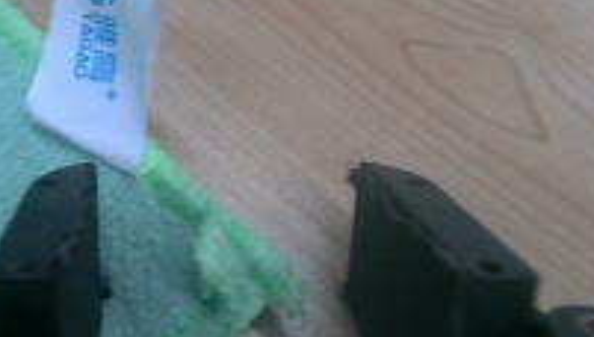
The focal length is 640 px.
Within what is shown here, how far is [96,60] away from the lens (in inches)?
3.71

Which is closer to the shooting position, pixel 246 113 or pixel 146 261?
pixel 146 261

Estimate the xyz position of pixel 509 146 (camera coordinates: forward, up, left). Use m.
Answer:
(0.127, 0.004, -0.038)

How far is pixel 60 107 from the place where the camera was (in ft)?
0.299

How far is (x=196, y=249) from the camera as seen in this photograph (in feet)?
0.286

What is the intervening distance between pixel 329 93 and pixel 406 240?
0.053 meters

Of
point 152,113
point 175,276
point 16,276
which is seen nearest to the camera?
point 16,276

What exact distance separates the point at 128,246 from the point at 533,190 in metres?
0.074

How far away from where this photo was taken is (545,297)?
117 millimetres

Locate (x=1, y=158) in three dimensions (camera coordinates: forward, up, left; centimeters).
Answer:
(9.0, 0.2, 4.4)

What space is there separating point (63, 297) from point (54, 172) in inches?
0.97

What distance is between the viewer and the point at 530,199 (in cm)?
12.4

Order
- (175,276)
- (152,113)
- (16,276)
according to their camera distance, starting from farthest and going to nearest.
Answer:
(152,113) > (175,276) > (16,276)

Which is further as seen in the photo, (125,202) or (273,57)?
(273,57)

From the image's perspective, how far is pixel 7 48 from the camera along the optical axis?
97 millimetres

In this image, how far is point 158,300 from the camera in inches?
3.42

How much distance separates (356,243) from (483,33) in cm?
6.3

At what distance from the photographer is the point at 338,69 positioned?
0.424 ft

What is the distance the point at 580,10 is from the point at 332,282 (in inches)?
3.04

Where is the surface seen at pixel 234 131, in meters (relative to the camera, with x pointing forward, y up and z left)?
(0.121, 0.007, 0.012)

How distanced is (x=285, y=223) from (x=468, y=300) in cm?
4.9

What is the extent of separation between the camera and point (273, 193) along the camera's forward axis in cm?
11.7

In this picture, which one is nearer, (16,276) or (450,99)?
(16,276)
